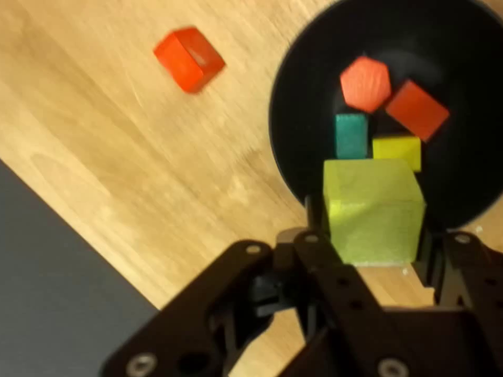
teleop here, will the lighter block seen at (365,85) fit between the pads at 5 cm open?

Yes

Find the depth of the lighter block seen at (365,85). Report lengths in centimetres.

28.2 cm

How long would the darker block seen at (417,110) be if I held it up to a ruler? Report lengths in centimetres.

4.0 cm

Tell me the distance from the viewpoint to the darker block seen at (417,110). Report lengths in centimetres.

27.2 cm

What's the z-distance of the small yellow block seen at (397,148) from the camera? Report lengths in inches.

11.4 in

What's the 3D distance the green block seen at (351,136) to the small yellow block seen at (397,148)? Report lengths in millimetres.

36 mm

